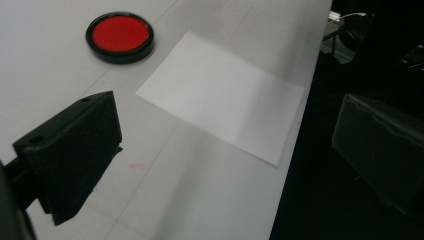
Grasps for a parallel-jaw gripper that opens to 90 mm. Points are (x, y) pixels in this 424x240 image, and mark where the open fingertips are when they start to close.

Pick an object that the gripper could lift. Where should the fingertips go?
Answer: [[77, 47], [162, 35]]

